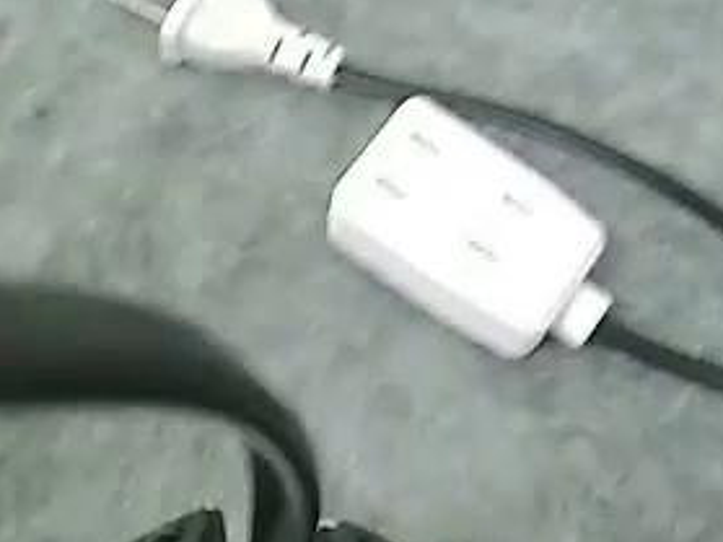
what depth is point (125, 105) at
26.3 cm
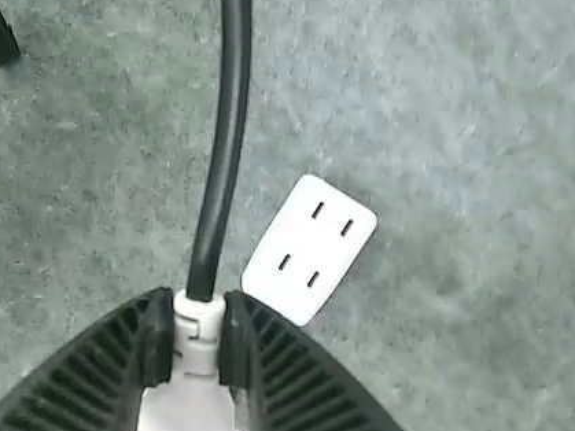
what depth is point (286, 48) at
23.7 cm
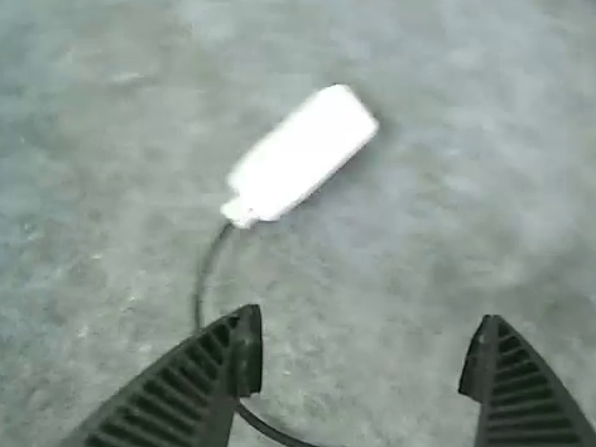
what depth is point (236, 17) at
20.9 cm
